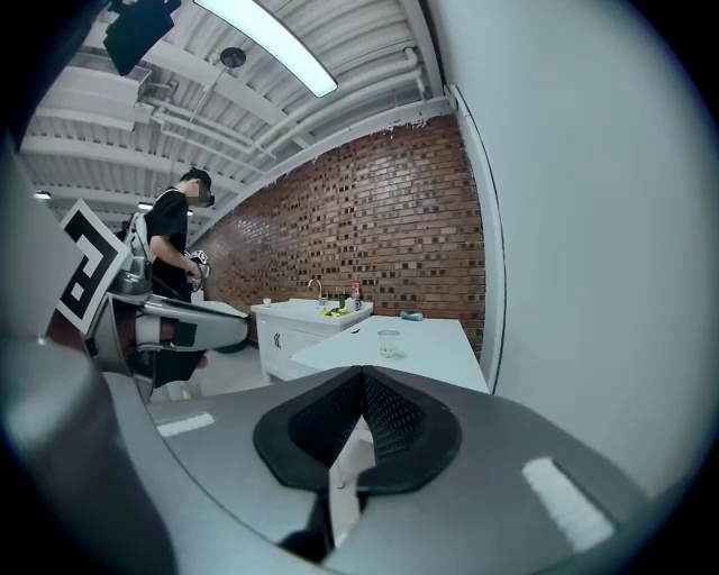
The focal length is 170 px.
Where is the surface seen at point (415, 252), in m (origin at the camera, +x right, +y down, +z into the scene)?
(0.401, -0.233, 1.227)

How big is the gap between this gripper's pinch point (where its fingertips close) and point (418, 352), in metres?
0.547

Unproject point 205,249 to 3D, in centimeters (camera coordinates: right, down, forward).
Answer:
(-421.7, -89.6, 355.8)

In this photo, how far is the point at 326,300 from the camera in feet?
5.193

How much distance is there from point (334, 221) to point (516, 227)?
4.630 feet

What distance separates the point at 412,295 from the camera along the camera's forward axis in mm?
1242

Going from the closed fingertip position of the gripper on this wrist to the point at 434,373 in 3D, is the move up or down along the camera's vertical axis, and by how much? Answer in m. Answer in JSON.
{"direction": "down", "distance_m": 0.197}

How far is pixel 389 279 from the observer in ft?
4.344

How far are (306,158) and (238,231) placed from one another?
5.774 feet

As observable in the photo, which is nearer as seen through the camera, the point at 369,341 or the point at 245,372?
the point at 369,341

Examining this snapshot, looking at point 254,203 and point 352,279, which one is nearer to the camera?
point 352,279

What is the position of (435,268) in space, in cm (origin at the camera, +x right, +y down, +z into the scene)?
(53.1, -10.2, 116.2)

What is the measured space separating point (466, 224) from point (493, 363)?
905 mm

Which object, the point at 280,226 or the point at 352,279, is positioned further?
the point at 280,226

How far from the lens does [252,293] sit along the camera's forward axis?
226.4 centimetres

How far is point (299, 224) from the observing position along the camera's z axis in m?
1.777

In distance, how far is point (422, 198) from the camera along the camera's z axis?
118.5cm

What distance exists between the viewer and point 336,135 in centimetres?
139.6

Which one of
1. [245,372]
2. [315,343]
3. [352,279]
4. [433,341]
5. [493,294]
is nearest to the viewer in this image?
[433,341]

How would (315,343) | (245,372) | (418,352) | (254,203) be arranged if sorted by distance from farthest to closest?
(254,203), (245,372), (315,343), (418,352)

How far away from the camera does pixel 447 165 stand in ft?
3.546

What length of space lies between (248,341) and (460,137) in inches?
145.00

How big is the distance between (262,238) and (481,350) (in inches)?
107.32

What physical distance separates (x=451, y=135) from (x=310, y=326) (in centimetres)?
186.7

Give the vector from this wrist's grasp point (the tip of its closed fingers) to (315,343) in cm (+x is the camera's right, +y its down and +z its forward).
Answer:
(-30.5, 34.9, 97.1)

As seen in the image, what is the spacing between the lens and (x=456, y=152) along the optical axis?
3.402 ft

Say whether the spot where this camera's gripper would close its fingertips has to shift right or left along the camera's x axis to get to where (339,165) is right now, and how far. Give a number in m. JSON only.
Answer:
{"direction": "left", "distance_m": 0.218}
